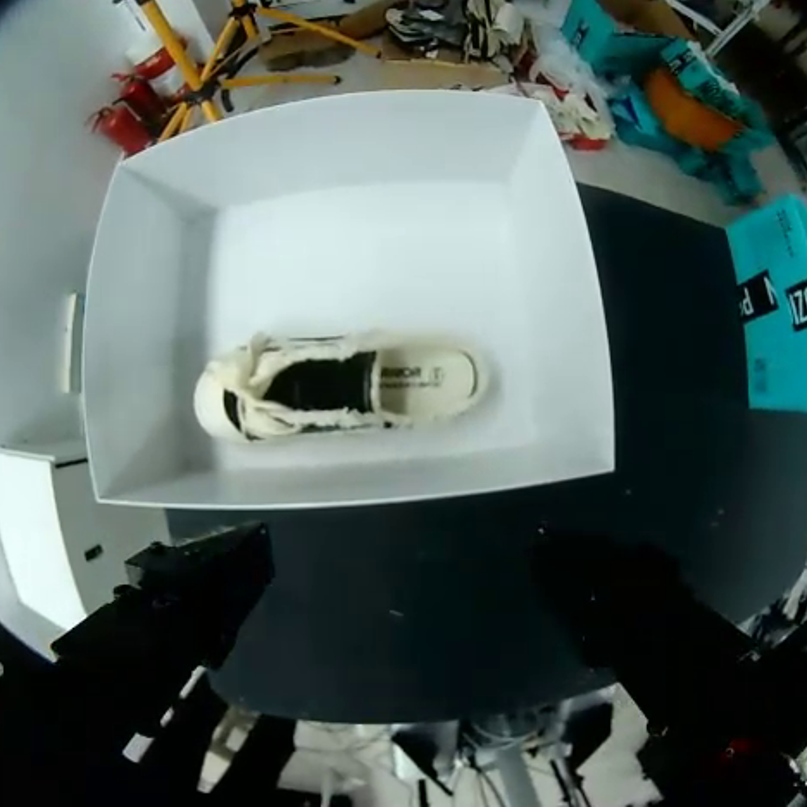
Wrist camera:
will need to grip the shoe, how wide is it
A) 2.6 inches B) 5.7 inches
A)
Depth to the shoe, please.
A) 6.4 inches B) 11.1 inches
B)
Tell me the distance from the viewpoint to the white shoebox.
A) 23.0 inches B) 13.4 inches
B)
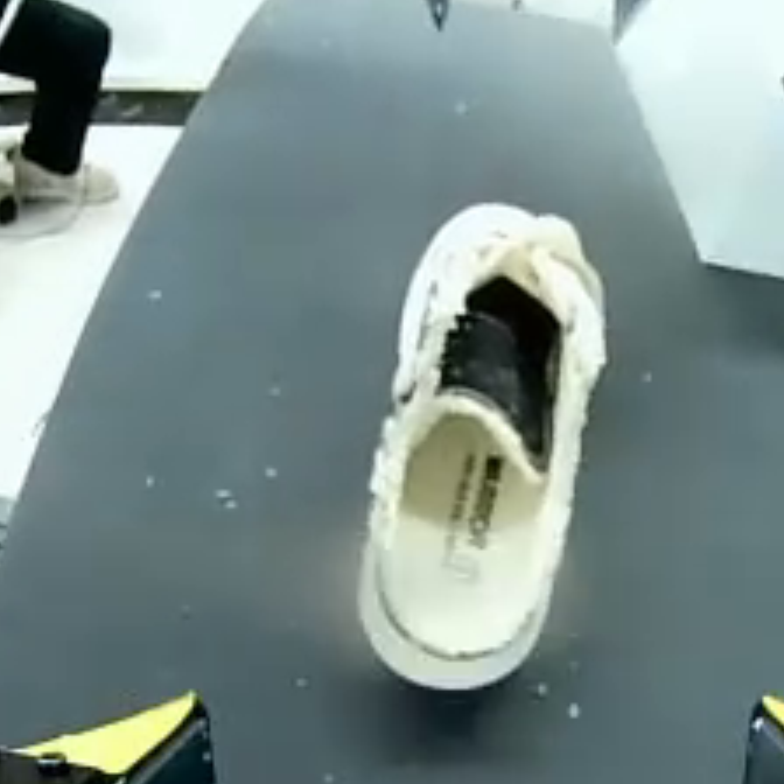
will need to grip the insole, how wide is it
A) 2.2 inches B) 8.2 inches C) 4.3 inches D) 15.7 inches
A)
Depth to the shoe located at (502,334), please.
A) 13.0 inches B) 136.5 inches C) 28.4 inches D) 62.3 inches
A)
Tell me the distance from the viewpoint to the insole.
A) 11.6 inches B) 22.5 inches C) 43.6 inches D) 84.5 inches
A)
